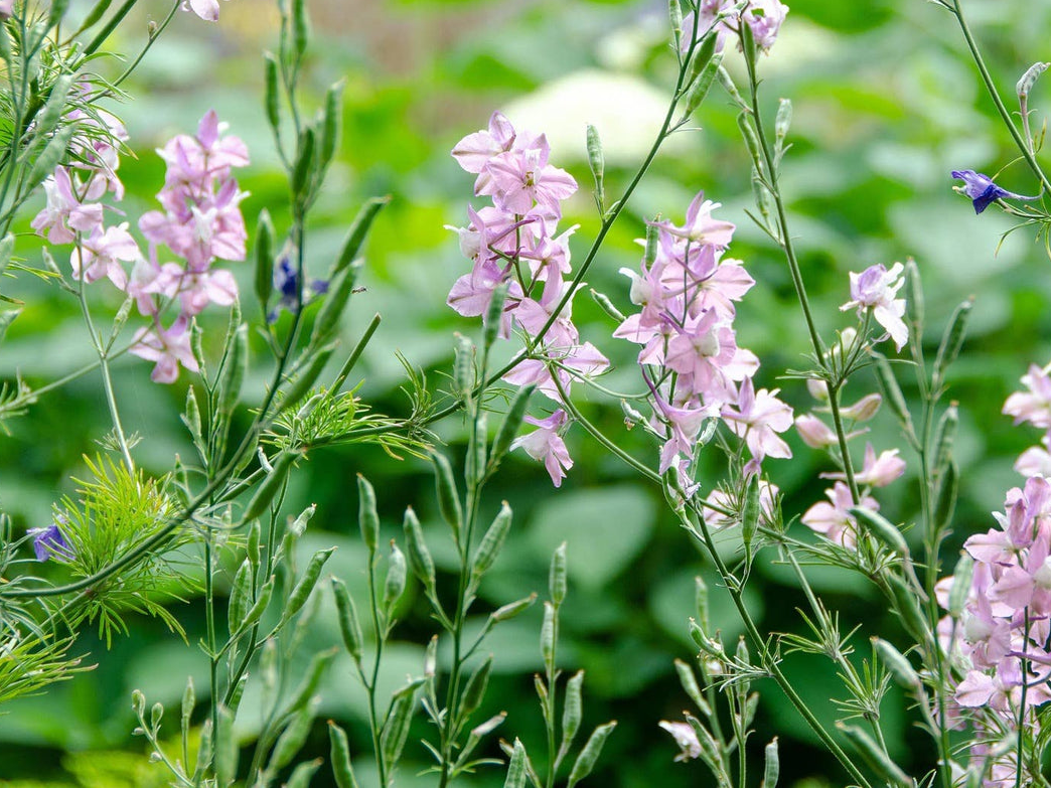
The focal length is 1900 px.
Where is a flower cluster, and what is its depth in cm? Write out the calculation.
Pixel: (523, 266)
Endpoints: (497, 112), (558, 484)
Size in pixels = sqrt((558 - 497)**2 + (484 - 112)**2) = 377 px
Actual size ~ 8.8 cm
Distance from the camera = focal length * actual size / size in pixels = 1900 * 8.8 / 377 = 44.4 cm
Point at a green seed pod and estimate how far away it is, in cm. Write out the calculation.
Pixel: (348, 621)
Endpoints: (335, 576), (358, 660)
Size in pixels = sqrt((358 - 335)**2 + (660 - 576)**2) = 87 px
Actual size ~ 1.7 cm
Distance from the camera = focal length * actual size / size in pixels = 1900 * 1.7 / 87 = 37.1 cm
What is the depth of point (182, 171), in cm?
42.6
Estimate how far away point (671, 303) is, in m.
0.44
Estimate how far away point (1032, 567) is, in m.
0.42
